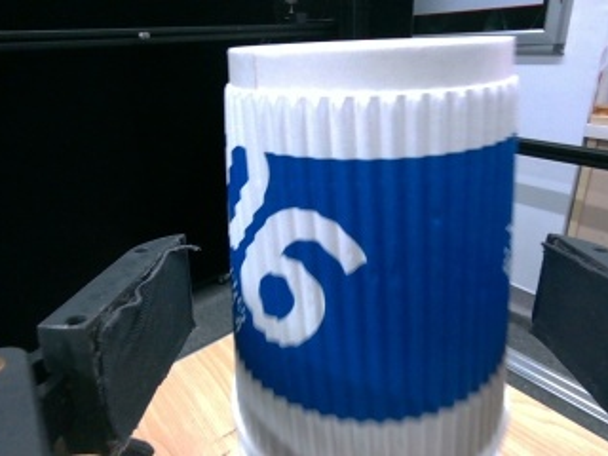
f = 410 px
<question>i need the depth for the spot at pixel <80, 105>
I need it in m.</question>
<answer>1.135</answer>
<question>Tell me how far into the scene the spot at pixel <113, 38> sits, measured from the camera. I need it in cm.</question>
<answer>103.6</answer>
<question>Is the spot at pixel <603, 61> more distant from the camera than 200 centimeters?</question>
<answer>no</answer>
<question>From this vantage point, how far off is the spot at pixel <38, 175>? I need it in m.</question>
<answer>1.133</answer>
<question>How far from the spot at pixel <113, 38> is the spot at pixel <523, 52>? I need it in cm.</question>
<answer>118.8</answer>
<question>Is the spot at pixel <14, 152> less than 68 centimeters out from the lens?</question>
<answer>no</answer>
